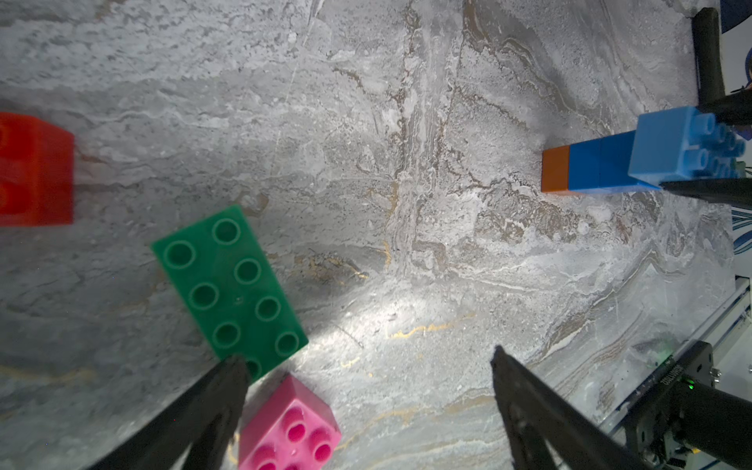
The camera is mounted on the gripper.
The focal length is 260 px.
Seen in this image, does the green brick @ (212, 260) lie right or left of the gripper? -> Left
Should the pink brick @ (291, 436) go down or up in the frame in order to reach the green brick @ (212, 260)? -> Up
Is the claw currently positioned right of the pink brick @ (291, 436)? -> Yes
